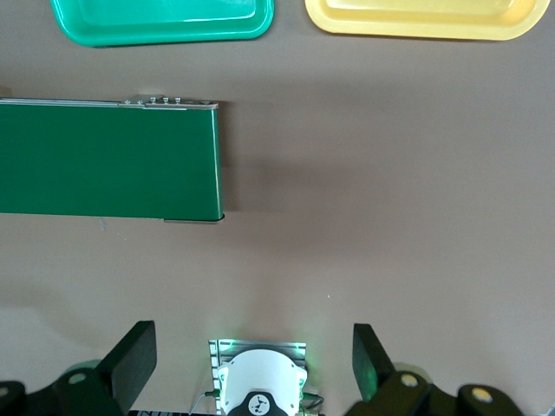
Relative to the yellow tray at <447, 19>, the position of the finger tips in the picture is lower.
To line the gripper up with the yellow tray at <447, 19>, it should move 20.8 centimeters right and 25.3 centimeters up.
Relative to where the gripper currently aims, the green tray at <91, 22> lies 21.6 centimeters left and 25.8 centimeters up.
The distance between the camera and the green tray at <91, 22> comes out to 40.5 centimeters.
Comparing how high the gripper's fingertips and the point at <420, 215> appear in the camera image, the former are lower.
